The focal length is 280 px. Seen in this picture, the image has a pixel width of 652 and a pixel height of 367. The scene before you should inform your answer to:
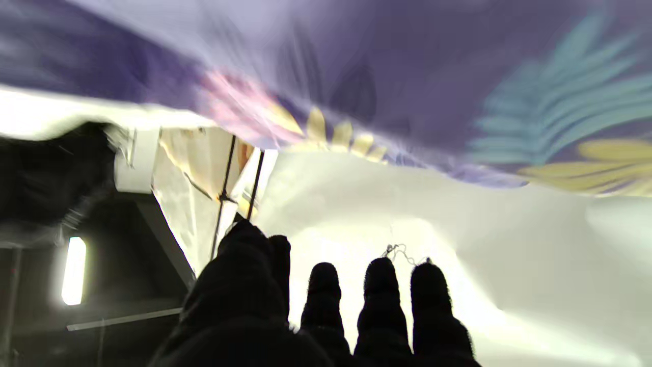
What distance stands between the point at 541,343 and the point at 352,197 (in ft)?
1.560

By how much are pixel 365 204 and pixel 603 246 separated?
1.450 ft

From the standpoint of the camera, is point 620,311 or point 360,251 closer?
point 620,311

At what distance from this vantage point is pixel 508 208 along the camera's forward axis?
52.9cm

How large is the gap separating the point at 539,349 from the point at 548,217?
0.242 metres

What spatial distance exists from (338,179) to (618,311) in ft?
1.947

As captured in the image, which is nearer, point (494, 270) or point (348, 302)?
point (494, 270)

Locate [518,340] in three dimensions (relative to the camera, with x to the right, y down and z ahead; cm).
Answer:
(37.8, 27.8, 52.4)

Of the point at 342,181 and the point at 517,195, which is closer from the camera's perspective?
the point at 517,195

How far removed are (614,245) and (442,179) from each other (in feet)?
0.966

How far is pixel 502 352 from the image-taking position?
0.543 metres

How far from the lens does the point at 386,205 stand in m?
0.664

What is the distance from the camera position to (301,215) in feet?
2.810

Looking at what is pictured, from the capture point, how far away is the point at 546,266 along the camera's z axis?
50.2cm

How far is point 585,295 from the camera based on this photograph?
0.471 m

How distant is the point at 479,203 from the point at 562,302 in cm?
21.7

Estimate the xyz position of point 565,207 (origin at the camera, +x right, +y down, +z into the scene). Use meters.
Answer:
(0.443, 0.023, 0.497)

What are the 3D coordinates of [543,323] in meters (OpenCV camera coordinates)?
(0.407, 0.233, 0.498)

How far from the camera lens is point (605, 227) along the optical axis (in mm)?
469

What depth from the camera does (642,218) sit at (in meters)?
0.439

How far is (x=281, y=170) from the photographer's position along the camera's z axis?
36.76 inches
